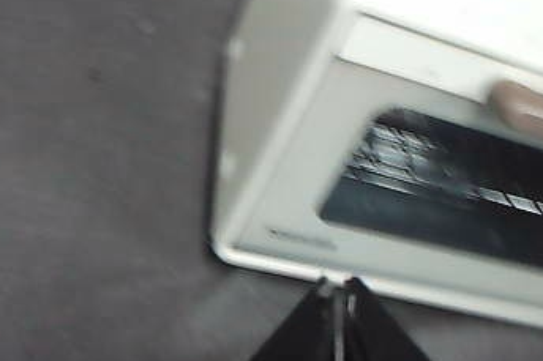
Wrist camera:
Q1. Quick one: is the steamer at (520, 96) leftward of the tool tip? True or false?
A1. false

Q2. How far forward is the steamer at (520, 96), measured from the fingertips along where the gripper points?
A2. 19.6 cm

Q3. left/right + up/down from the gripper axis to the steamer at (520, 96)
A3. right by 7.8 cm, down by 2.7 cm

